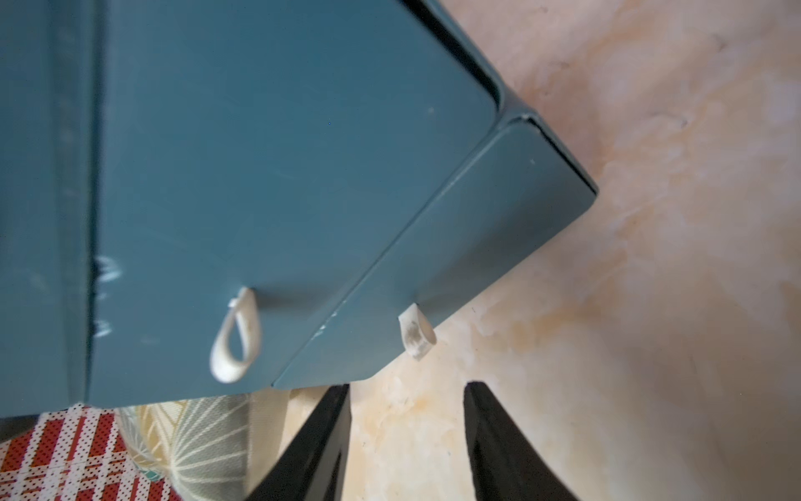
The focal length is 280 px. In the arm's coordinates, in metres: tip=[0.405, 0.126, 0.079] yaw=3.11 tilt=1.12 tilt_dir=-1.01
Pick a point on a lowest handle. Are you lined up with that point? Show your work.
Lowest handle: pixel (416, 331)
Spot straight below the gripper: (509, 395)
Gap right in the image: about -0.014 m
Gap up in the image: about 0.026 m
Image right, in the arm's axes = (cos(yaw), sin(yaw)) = (cos(3.11), sin(3.11)) = (-1.000, 0.032)
Image up, in the arm's axes = (-sin(yaw), cos(yaw)) = (-0.032, -1.000)
Move = gap right * image right + gap up * image up = -0.014 * (-1.000, 0.032) + 0.026 * (-0.032, -1.000) = (0.013, -0.026) m
New position = tip + move = (0.405, 0.126) + (0.013, -0.026) = (0.418, 0.100) m
Distance to move = sqrt(0.013^2 + (-0.026)^2) = 0.029 m
Lined up (within 0.02 m)? 0.029 >= 0.02, so no
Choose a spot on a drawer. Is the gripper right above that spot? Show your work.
Drawer: pixel (260, 173)
Spot straight below the gripper: (509, 395)
Gap right in the image: about 0.019 m, after correcting for the viewing angle (in raw pixels, the point is left of the landing spot)
Gap up in the image: about 0.050 m
Image right, in the arm's axes = (cos(yaw), sin(yaw)) = (cos(3.11), sin(3.11)) = (-1.000, 0.032)
Image up, in the arm's axes = (-sin(yaw), cos(yaw)) = (-0.032, -1.000)
Move = gap right * image right + gap up * image up = 0.019 * (-1.000, 0.032) + 0.050 * (-0.032, -1.000) = (-0.021, -0.049) m
New position = tip + move = (0.405, 0.126) + (-0.021, -0.049) = (0.384, 0.077) m
Distance to move = sqrt((-0.021)^2 + (-0.049)^2) = 0.053 m
Lined up (within 0.02 m)? 0.053 >= 0.02, so no
